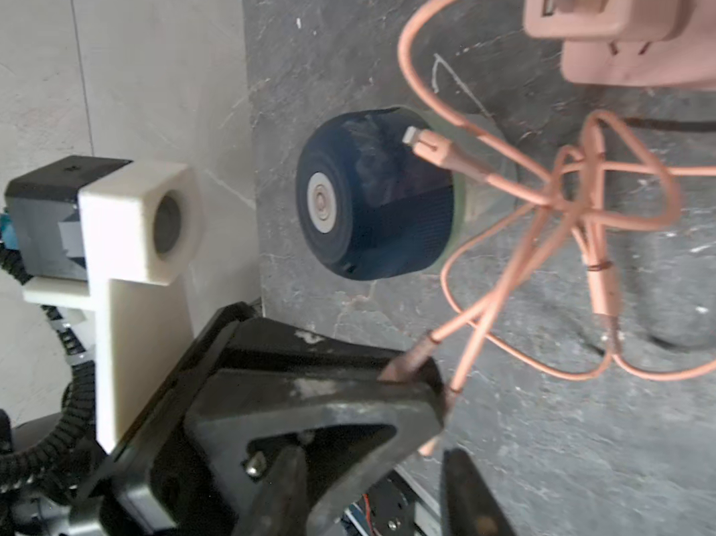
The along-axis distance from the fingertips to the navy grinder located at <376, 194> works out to 13.1 cm.
